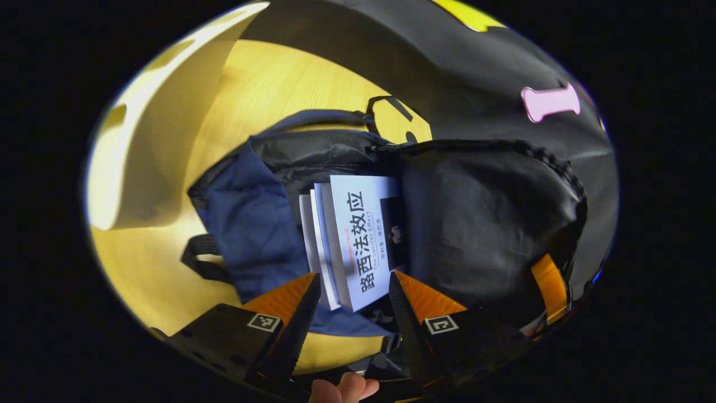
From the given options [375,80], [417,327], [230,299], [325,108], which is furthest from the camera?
[375,80]

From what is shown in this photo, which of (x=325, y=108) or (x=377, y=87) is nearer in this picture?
(x=325, y=108)

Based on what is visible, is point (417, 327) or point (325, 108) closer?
point (417, 327)

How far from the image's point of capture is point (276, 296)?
89 millimetres

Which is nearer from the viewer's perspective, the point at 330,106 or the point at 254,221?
the point at 254,221

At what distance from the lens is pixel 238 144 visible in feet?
0.57

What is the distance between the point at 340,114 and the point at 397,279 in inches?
10.94

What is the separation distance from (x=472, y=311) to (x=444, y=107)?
533 millimetres

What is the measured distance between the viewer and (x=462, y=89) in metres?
0.29

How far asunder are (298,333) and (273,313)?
0.061ft

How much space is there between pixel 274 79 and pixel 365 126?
0.19 m

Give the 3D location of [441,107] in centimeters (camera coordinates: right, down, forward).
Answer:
(23.9, -31.2, 39.3)

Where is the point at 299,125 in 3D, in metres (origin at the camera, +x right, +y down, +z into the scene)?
(-0.082, -0.126, 0.219)

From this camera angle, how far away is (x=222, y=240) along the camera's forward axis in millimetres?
129

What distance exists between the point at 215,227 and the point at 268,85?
24.1 centimetres

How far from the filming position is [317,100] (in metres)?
0.25

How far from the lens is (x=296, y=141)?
0.557 ft

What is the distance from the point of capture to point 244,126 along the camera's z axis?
0.18m

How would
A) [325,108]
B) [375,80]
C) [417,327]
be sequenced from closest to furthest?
[417,327]
[325,108]
[375,80]

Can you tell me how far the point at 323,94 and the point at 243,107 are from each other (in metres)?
0.15

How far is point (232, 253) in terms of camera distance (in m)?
0.13

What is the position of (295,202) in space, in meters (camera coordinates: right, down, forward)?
(-0.070, -0.002, 0.190)

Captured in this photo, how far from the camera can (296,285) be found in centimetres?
11.0
